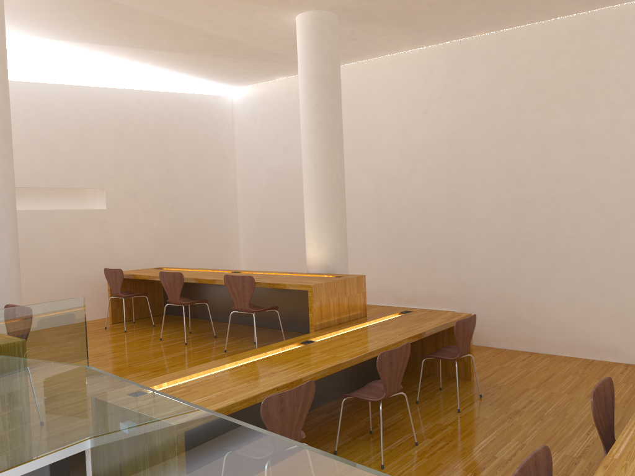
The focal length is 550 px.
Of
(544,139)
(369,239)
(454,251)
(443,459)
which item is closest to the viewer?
(443,459)

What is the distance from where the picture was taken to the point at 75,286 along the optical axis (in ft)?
21.9

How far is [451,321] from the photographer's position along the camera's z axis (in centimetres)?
466

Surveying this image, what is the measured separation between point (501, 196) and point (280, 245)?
3.39 m

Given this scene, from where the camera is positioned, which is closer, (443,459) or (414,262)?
(443,459)

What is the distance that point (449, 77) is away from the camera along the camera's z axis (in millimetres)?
6314

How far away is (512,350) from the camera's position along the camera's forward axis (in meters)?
5.98

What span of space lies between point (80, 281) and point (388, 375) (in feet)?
15.6

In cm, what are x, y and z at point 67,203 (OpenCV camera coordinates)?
(-311, -43, 684)

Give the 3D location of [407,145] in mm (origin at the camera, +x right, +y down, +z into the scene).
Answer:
(1094, -1132, 6713)

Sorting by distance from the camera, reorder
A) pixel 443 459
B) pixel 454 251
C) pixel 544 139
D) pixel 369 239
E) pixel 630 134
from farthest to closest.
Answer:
1. pixel 369 239
2. pixel 454 251
3. pixel 544 139
4. pixel 630 134
5. pixel 443 459

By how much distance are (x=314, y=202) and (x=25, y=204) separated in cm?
356

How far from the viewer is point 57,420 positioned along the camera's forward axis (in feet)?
9.33

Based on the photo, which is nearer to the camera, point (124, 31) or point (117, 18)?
point (117, 18)

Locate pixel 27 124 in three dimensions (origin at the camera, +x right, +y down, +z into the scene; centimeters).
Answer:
(-331, -130, 628)

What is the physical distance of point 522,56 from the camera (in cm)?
578

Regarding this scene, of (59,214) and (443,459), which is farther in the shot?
(59,214)

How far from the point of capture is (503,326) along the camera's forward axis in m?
6.06

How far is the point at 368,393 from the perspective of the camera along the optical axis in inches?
140

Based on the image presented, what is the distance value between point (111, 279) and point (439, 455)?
4.14 metres

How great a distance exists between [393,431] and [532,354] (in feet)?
8.39

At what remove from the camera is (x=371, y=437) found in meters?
3.78

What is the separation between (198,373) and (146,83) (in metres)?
5.43
